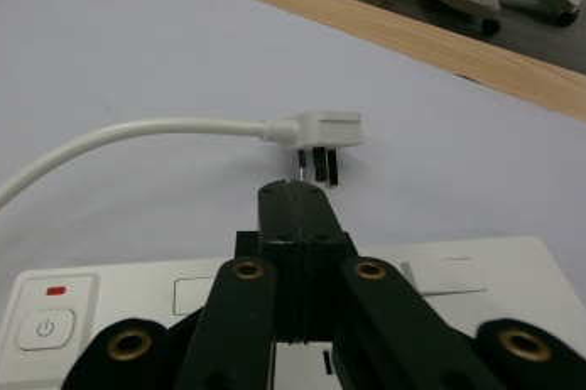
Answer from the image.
How broad is the power button? I need it in cm. -> 1.2
How long does the power button measure from end to end? I need it in cm. -> 1.7
Looking at this photo, what's the depth of the power strip? I need it in cm. -> 14.0
